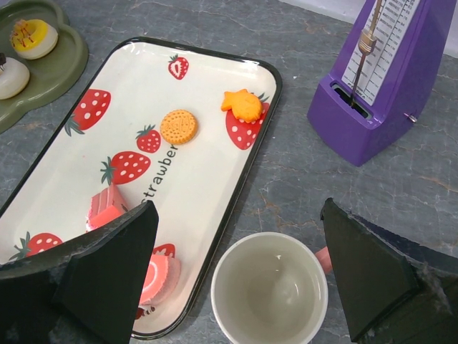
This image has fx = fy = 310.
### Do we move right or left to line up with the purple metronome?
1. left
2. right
2.

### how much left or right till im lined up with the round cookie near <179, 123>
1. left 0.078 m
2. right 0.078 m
1.

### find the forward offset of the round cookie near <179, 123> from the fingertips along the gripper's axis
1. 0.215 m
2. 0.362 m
1.

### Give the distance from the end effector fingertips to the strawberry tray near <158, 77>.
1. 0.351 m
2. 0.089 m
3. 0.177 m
1.

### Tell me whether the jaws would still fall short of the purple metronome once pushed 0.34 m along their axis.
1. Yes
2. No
2.

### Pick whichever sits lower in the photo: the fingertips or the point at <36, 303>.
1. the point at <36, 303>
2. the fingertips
1.

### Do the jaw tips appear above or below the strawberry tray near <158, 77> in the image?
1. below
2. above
1.

